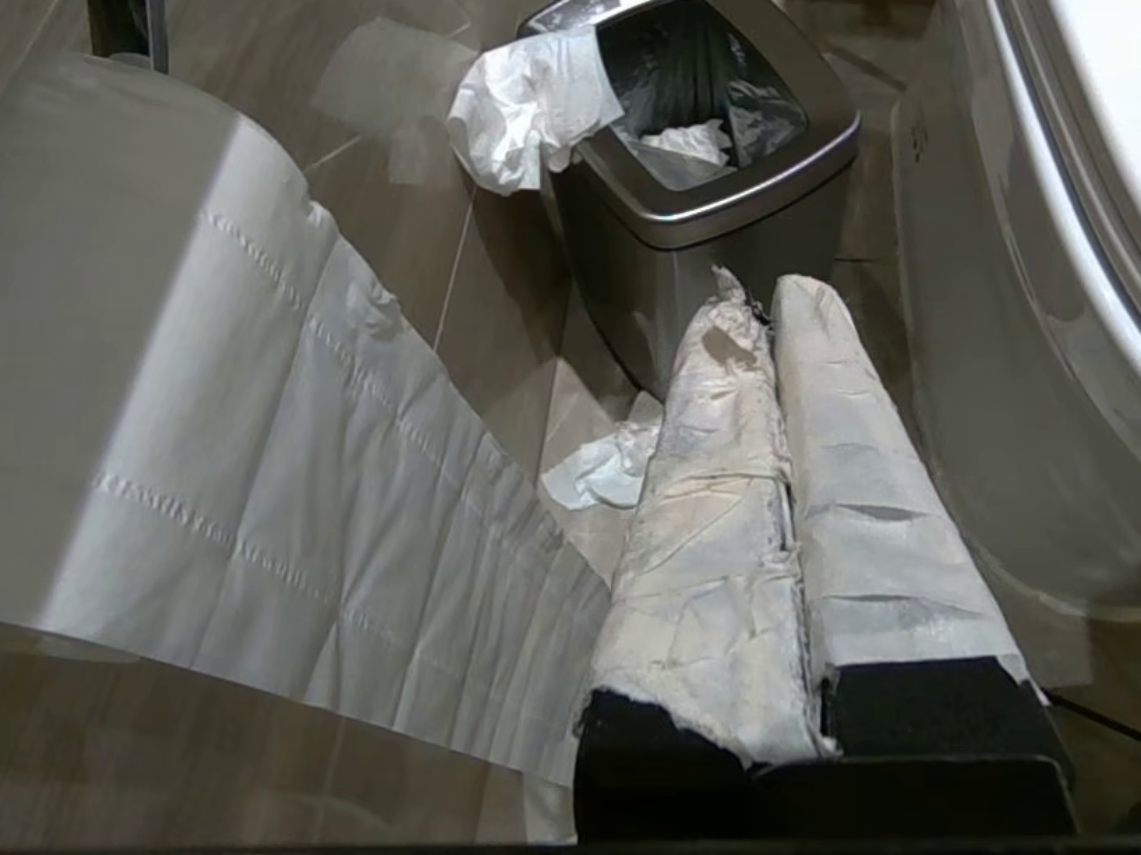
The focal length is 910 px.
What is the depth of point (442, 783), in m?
0.58
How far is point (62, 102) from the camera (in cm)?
16.2
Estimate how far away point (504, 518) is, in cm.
34.1
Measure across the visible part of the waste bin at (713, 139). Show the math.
Physical span ≈ 22.3 cm
Edges: (561, 226), (831, 72)
Span in the image = √((831 − 561)² + (226 − 72)²) = 311 px
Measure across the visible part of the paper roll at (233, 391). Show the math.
Physical span ≈ 10.4 cm
Edges: (166, 662), (290, 161)
Span in the image = √((290 − 166)² + (662 − 161)²) = 516 px
